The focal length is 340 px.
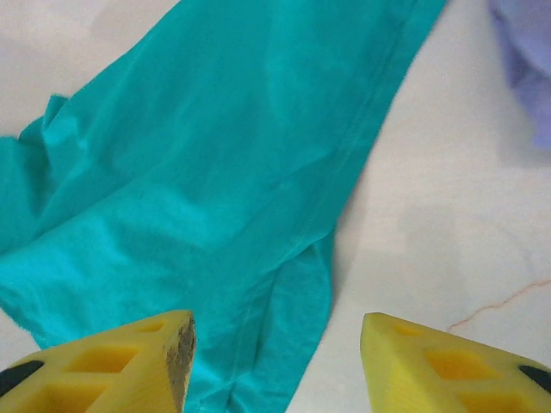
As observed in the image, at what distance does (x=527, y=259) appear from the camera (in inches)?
6.54

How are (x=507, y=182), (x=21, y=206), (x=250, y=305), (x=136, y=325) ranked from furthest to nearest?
(x=21, y=206)
(x=250, y=305)
(x=507, y=182)
(x=136, y=325)

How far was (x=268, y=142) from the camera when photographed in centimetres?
19.4

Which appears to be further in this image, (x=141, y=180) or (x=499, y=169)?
(x=141, y=180)

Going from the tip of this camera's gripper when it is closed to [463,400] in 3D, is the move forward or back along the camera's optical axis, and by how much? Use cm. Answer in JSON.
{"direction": "back", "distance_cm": 3.6}

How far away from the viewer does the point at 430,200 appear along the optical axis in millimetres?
185

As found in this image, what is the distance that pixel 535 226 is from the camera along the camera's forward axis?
16.5 cm

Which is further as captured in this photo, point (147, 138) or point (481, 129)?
point (147, 138)

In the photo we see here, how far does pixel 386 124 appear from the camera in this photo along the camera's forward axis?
0.642ft

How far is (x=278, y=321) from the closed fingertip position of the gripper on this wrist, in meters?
0.12

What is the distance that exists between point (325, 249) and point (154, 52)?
17.5 cm

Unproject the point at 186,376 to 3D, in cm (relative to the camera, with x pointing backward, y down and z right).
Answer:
(-8.8, 4.5, -2.3)

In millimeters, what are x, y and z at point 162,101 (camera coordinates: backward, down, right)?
(-226, -70, -75)

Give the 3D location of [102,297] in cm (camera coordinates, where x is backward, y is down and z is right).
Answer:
(-22.1, 6.0, -11.2)

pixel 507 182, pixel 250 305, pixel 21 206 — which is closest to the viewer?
pixel 507 182

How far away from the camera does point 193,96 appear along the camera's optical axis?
0.22m

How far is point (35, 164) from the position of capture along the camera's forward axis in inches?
10.80

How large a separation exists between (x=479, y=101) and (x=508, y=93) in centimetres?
1.3

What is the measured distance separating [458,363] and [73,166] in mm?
255

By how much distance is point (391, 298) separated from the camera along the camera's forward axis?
0.19m

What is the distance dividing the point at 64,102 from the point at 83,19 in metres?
0.09

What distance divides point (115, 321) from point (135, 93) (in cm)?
15.3

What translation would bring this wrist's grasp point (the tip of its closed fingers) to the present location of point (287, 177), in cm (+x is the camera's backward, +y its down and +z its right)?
(-9.8, -5.0, 0.7)

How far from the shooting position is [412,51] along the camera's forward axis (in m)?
0.19

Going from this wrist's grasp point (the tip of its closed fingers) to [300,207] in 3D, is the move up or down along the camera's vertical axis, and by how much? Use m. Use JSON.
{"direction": "up", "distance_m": 0.033}

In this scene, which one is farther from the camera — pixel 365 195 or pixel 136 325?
pixel 365 195

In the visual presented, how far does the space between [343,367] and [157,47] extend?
239mm
